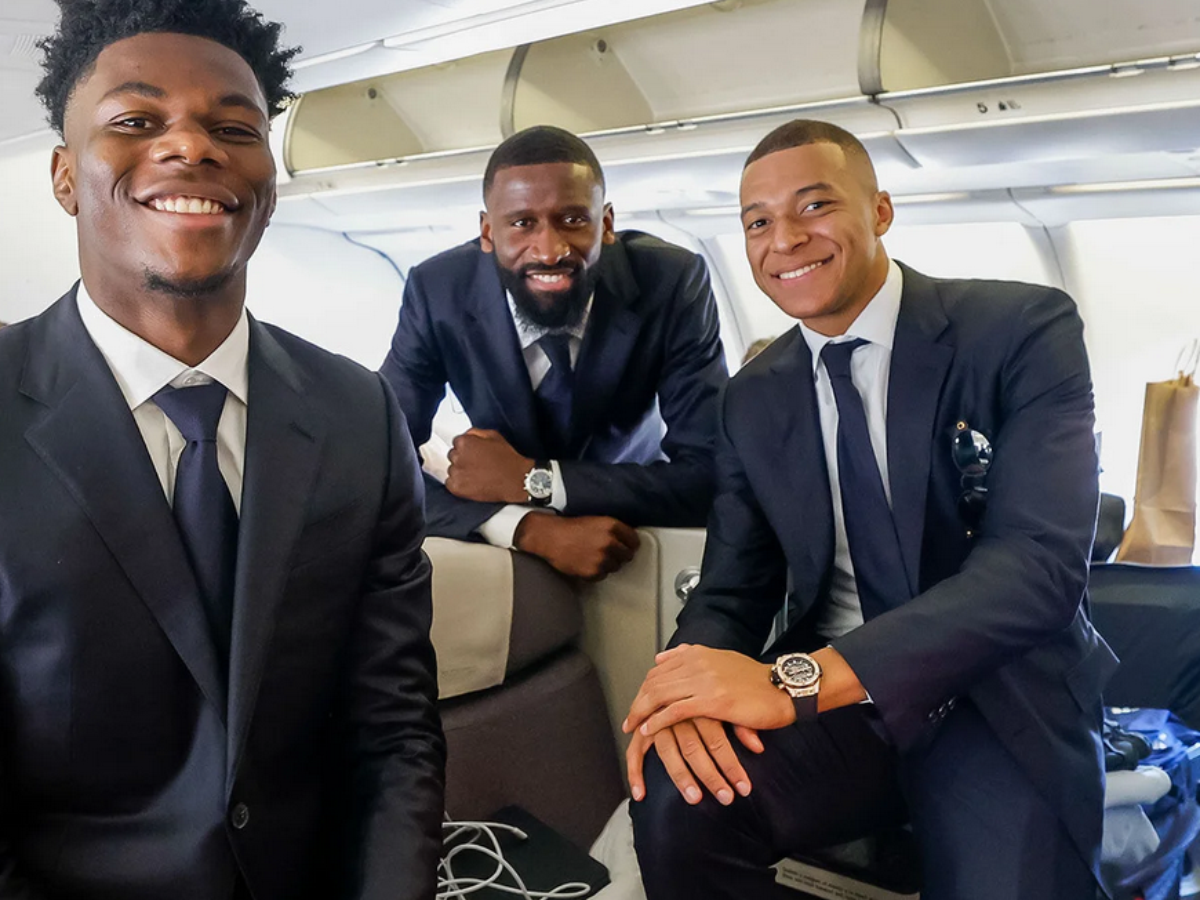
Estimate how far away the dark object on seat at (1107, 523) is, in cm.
293.9
